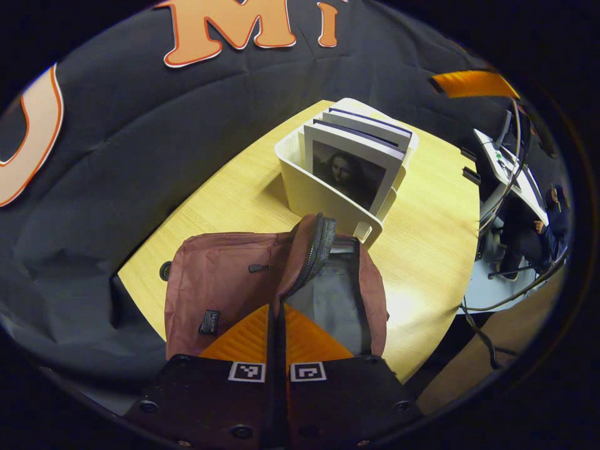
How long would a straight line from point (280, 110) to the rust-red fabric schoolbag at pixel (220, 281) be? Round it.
24 in

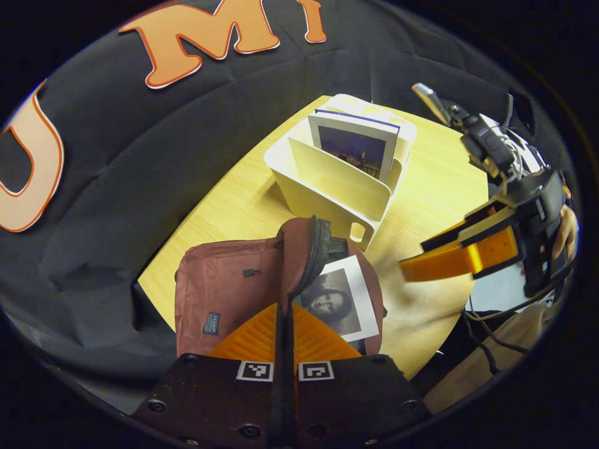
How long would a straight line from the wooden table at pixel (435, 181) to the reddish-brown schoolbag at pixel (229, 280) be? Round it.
24 in

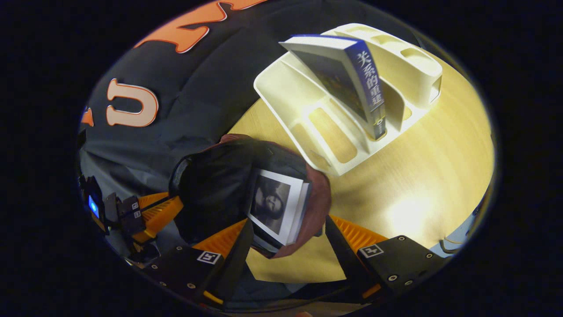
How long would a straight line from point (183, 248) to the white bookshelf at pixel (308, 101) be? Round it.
16 in

